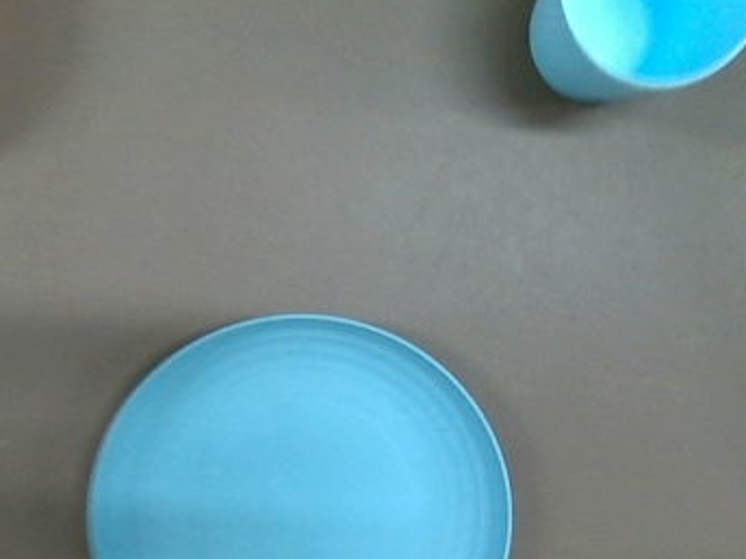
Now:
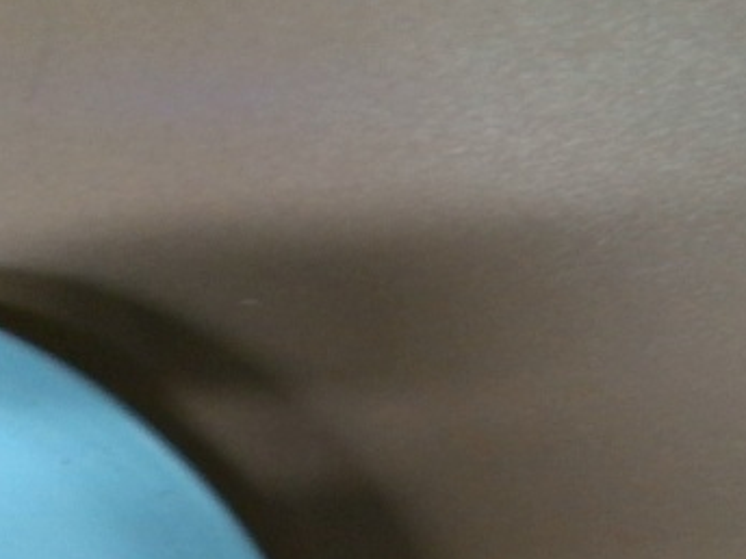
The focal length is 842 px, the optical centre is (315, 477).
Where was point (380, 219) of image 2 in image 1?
[562, 338]
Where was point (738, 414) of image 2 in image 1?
[667, 429]
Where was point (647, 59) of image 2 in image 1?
[659, 304]
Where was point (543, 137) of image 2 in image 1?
[622, 322]
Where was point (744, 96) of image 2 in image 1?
[687, 323]
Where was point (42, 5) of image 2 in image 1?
[461, 237]
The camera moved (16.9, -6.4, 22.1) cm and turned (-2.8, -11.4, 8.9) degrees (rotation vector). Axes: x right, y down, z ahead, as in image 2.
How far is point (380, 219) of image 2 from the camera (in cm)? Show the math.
Match in image 1: (562, 338)
Lens distortion: small
Without the rotation = (562, 338) rotated by (2.8, 11.4, -8.9) degrees = (730, 228)
Parallax in x = 730 - 380 = 350 px
Pixels from centre = 730 - 315 = 415 px
Depth = (focal length * move right - pixels from centre * move ahead) / parallax = (842 * 16.9 - 415 * 22.1) / 350 = (14229.8 - 9171.5) / 350 = 5058.3 / 350 = 14.5 cm
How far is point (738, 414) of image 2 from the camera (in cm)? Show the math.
Match in image 1: (667, 429)
Lens distortion: small
Without the rotation = (667, 429) rotated by (2.8, 11.4, -8.9) degrees = (870, 305)
Parallax in x = 870 - 738 = 132 px
Pixels from centre = 870 - 315 = 555 px
Depth = (focal length * move right - pixels from centre * move ahead) / parallax = (842 * 16.9 - 555 * 22.1) / 132 = (14229.8 - 12265.5) / 132 = 1964.3 / 132 = 14.9 cm
